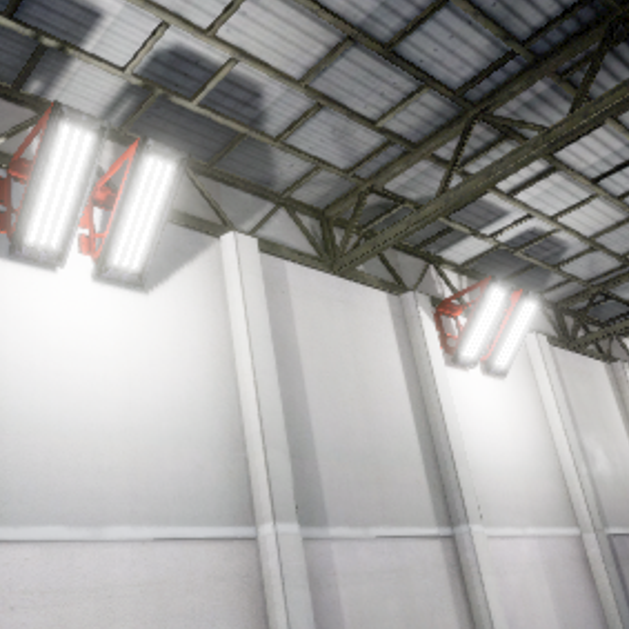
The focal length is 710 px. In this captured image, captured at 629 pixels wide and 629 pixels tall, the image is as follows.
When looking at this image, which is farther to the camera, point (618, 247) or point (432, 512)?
point (618, 247)

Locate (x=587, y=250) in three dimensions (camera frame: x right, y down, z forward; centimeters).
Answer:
(519, -119, 1468)

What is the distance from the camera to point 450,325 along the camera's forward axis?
518 inches

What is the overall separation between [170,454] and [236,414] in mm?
1185

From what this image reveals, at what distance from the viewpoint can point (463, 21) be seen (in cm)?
863

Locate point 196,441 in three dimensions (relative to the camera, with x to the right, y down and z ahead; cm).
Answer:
(-137, 146, 794)

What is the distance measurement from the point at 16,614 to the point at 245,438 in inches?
134

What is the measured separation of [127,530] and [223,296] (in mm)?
3435

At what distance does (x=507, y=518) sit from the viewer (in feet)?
39.2

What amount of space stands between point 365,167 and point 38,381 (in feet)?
19.8

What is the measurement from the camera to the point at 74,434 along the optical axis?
22.5 ft

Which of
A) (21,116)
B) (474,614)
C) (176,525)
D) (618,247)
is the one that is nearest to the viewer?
(176,525)

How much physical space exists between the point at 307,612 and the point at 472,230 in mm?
7659

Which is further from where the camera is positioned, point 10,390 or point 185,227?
point 185,227

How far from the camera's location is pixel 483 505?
38.1 feet

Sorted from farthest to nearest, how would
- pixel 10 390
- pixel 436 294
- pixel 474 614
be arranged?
pixel 436 294 → pixel 474 614 → pixel 10 390

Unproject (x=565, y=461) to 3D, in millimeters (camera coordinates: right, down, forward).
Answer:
(4656, 2825, 13984)

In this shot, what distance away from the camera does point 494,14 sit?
8.64m

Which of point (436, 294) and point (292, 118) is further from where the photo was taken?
point (436, 294)

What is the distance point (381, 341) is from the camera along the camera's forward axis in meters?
11.4

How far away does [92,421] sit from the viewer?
7.06m

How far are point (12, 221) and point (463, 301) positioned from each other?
29.1ft

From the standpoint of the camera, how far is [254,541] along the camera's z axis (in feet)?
26.1
